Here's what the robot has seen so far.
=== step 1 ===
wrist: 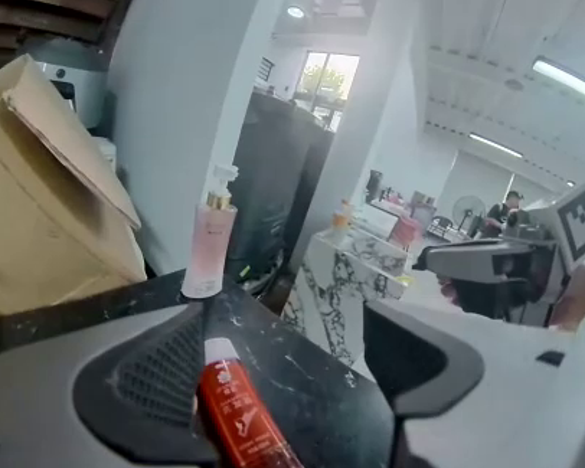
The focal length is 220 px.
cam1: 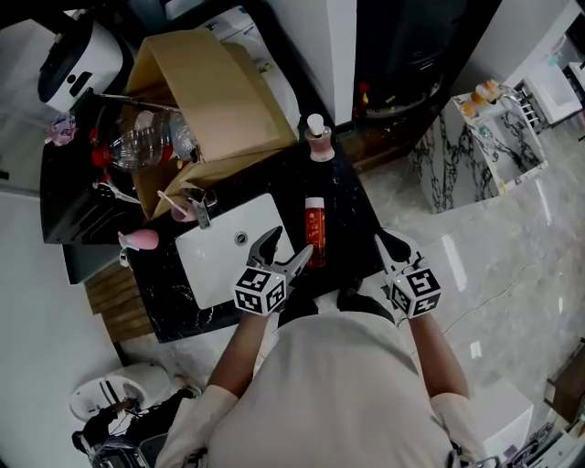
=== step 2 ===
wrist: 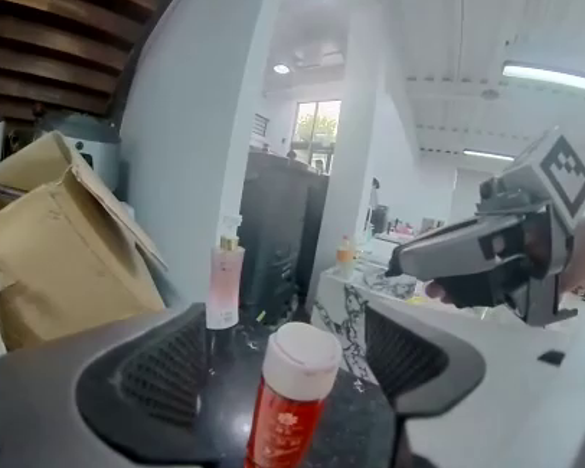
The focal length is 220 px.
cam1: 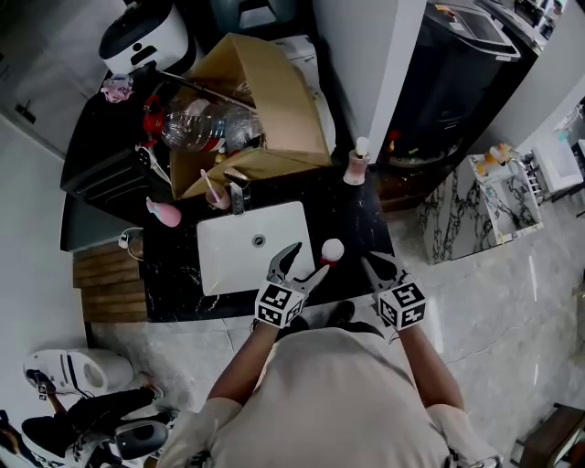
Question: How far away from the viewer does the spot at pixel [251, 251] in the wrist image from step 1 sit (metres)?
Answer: Around 1.117 m.

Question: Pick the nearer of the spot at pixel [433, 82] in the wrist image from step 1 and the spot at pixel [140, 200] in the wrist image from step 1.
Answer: The spot at pixel [140, 200] in the wrist image from step 1.

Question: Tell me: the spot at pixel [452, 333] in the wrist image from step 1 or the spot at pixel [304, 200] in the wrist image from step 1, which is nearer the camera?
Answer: The spot at pixel [452, 333] in the wrist image from step 1.

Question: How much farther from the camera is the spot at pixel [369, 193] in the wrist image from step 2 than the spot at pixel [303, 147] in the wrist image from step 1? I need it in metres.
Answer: 0.309 m.

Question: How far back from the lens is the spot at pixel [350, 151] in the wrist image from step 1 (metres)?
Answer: Around 1.211 m.

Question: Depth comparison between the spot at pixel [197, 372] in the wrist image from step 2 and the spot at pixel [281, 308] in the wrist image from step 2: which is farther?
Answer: The spot at pixel [281, 308] in the wrist image from step 2.

